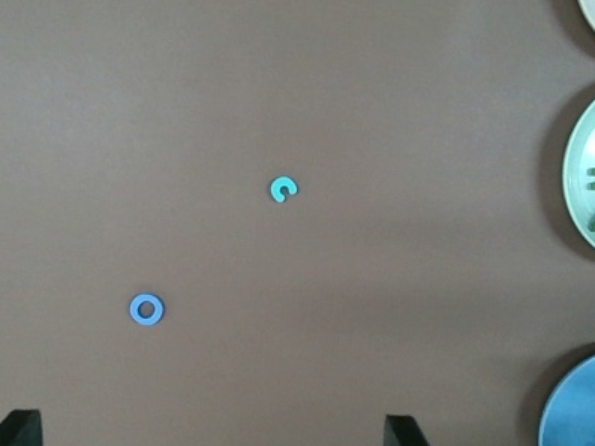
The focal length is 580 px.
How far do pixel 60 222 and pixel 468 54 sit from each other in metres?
0.438

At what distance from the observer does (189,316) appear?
588mm

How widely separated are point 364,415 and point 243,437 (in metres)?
0.130

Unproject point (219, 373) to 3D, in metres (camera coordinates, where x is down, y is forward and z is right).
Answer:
(0.156, 0.597, -0.082)

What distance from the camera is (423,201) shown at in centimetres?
59.9

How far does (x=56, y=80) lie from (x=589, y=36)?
1.729 ft

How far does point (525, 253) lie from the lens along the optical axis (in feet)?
2.018

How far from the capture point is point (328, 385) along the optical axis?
611 millimetres

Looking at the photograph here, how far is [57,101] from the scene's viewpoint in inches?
21.67

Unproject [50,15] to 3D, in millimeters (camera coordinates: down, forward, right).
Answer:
(-200, 541, -239)

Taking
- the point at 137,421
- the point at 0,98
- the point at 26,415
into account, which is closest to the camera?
the point at 26,415

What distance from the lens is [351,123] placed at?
0.583 metres

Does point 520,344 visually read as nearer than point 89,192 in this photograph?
No

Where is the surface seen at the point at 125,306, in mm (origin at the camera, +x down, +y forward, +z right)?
(85, 580, -176)

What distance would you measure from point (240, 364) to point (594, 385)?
36.9 cm

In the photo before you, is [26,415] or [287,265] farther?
[287,265]

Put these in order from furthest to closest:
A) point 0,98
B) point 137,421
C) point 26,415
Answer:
point 137,421 > point 0,98 > point 26,415

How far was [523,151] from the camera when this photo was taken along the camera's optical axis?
60.3cm

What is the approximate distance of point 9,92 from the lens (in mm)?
545

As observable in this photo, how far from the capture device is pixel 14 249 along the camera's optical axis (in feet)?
1.843

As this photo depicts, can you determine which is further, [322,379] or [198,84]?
[322,379]

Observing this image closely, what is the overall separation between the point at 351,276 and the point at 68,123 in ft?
1.056

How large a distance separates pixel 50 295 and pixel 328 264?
285 millimetres
